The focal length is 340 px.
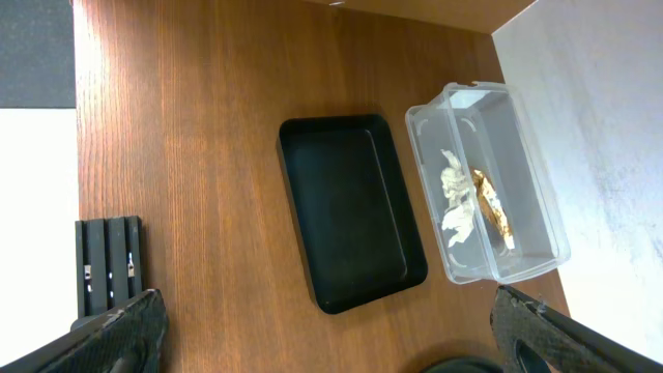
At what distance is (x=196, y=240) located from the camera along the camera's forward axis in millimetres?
425

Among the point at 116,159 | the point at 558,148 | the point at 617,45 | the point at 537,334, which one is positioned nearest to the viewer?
the point at 537,334

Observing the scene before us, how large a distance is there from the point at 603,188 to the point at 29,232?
0.89 meters

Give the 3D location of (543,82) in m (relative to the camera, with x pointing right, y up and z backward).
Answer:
(0.440, 0.218, -0.698)

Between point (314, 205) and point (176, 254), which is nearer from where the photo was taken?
point (176, 254)

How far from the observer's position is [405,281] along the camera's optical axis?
0.53 m

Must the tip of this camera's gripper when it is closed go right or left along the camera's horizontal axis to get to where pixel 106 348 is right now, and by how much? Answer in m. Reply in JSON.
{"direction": "left", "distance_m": 0.047}

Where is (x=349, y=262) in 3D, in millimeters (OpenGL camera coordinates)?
(25, -114, -504)

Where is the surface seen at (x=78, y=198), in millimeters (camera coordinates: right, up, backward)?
(-294, -14, -385)

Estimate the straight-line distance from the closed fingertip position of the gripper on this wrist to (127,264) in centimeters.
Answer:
37.3

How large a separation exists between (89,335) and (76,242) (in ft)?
1.24

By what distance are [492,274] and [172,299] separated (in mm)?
427

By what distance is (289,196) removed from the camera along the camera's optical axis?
486mm

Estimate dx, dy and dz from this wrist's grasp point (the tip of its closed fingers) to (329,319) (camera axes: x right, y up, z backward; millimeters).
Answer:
(-4, -153, -377)

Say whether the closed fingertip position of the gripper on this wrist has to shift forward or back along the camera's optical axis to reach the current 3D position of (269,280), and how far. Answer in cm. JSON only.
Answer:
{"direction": "forward", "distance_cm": 35.6}

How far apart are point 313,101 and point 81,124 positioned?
1.029 feet

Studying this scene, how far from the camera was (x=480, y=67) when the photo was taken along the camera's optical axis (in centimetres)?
74.5

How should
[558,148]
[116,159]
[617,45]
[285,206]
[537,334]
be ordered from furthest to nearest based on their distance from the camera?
[558,148] > [617,45] > [285,206] > [116,159] > [537,334]

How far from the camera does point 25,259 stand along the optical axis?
0.38 m

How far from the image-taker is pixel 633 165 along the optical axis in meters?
0.57

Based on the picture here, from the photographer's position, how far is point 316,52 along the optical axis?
57.0cm

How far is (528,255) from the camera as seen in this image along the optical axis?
612 millimetres

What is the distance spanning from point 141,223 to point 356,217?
29.6 centimetres

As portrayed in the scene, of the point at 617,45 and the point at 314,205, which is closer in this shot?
the point at 314,205

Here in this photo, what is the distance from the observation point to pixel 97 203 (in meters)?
0.39

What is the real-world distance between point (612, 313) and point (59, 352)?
32.03 inches

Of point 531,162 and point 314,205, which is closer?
point 314,205
